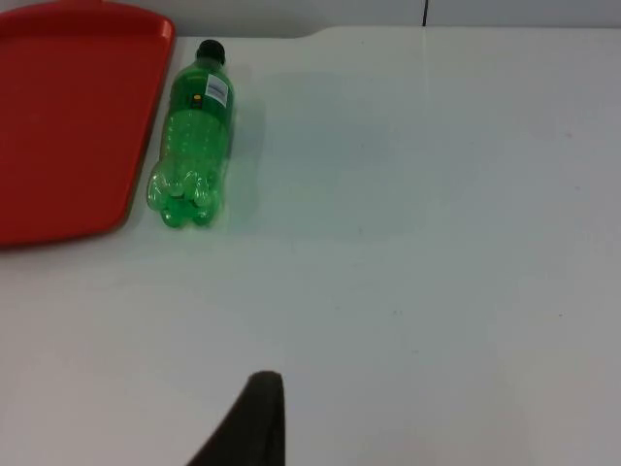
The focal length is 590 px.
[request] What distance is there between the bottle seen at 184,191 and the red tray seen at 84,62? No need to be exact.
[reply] I get 12 in.
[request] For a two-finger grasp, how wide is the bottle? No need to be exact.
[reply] It's about 2 in across.
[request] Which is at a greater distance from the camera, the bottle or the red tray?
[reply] That's the red tray.
